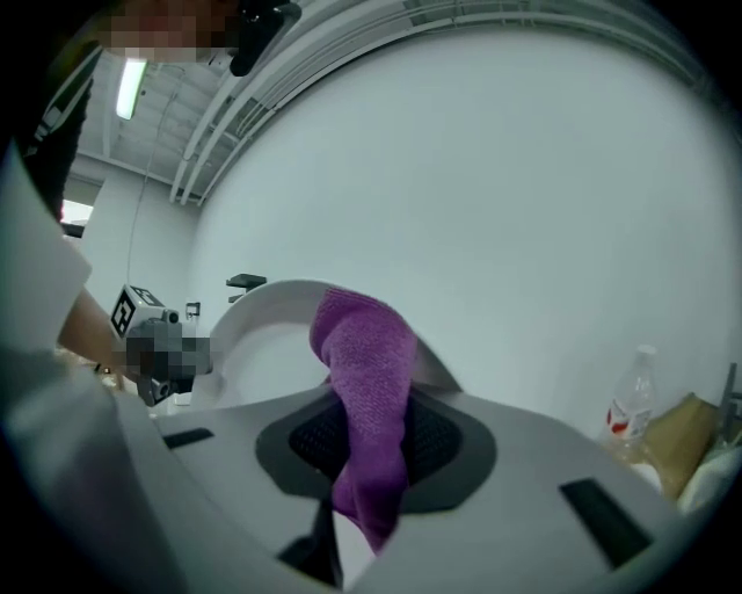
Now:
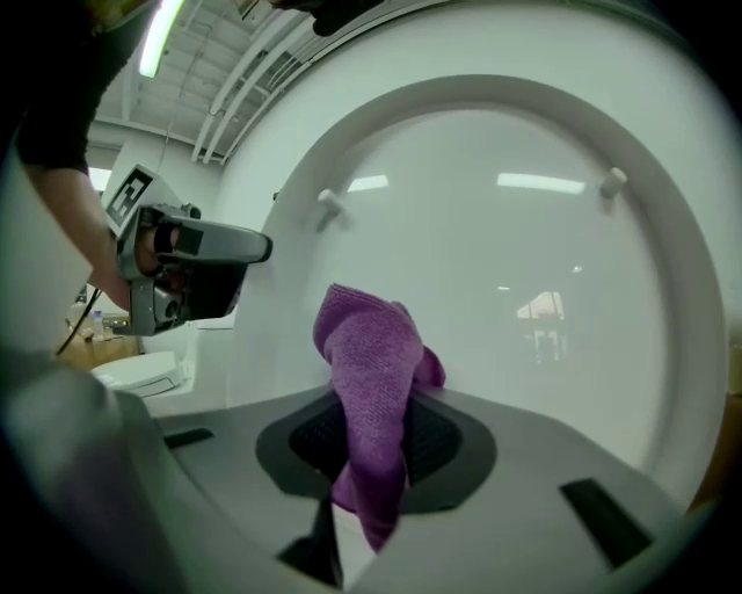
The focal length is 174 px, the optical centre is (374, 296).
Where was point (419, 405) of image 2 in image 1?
on the gripper
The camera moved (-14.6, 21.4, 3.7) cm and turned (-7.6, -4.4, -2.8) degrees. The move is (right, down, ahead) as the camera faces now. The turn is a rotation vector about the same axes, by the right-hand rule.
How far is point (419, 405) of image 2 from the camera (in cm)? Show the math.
Same point in image 1: it moves with the camera, so can't triangulate
Estimated depth ≈ 7.5 cm
